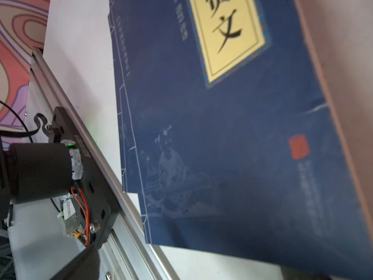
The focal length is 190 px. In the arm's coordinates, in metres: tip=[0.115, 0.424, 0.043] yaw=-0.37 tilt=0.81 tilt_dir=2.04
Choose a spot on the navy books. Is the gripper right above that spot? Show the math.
Navy books: at (222, 154)
Going straight down, the gripper lands at: (202, 247)
Gap right in the picture ≈ 0.013 m
Gap up in the picture ≈ 0.047 m
Picture right, in the arm's axes = (cos(yaw), sin(yaw)) = (cos(-0.37), sin(-0.37)) = (0.932, -0.362)
Picture up, in the arm's axes = (-sin(yaw), cos(yaw)) = (0.362, 0.932)
Move = gap right · picture right + gap up · picture up = 0.013 · (0.932, -0.362) + 0.047 · (0.362, 0.932) = (0.029, 0.039) m
Goal = tip + move = (0.115, 0.424) + (0.029, 0.039) = (0.144, 0.463) m
Length of the move = √(0.029² + 0.039²) = 0.049 m
Lined up (within 0.02 m)? 0.049 ≥ 0.02, so no
